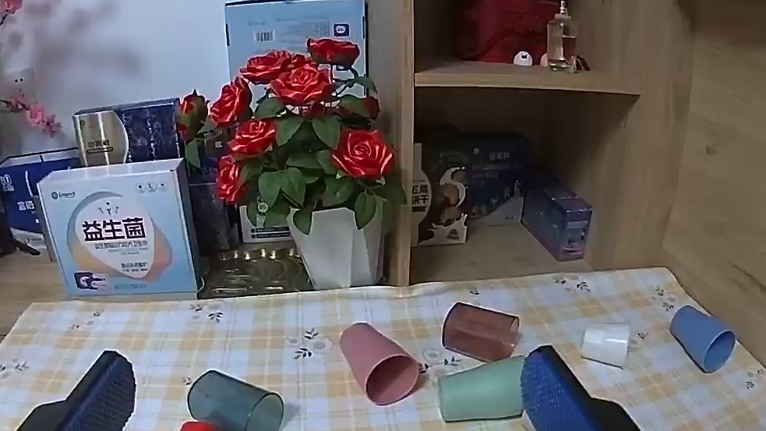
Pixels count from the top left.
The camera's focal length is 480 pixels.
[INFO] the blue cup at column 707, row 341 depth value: 510 mm.
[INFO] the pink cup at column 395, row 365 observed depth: 593 mm.
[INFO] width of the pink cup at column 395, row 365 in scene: 64 mm.
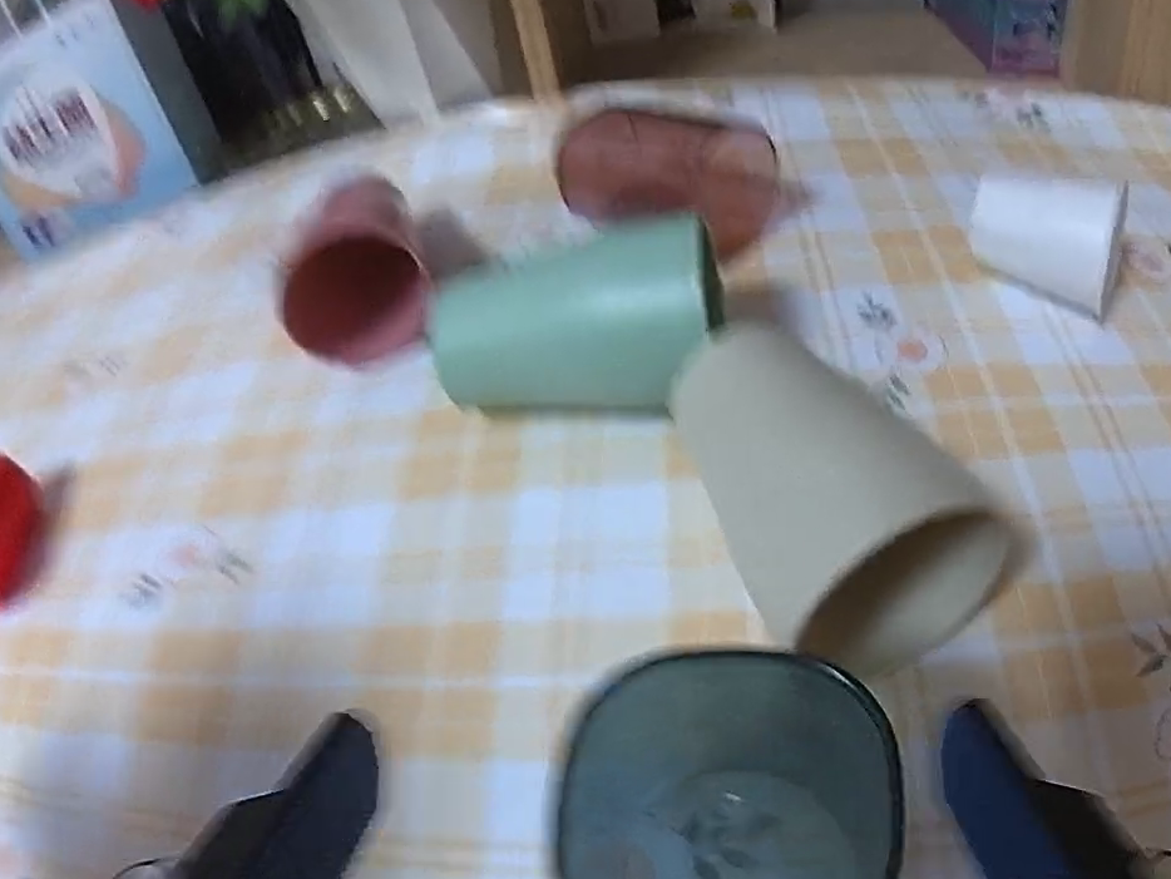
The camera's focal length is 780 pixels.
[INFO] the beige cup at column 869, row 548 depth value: 179 mm.
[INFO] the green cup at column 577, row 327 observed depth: 265 mm.
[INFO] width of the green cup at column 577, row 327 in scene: 61 mm.
